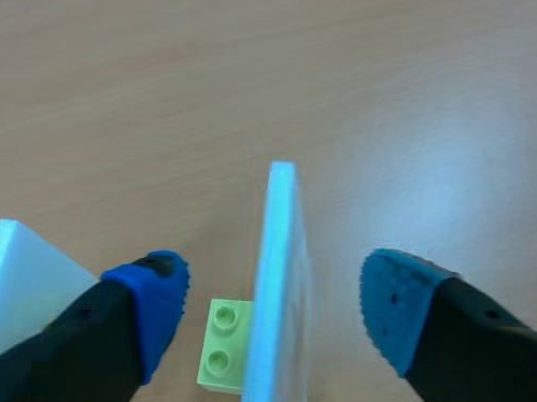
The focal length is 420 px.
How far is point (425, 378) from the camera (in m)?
0.108
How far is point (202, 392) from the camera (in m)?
0.158
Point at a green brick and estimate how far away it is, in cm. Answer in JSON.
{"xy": [225, 345], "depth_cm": 15.9}
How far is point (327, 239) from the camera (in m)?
0.177
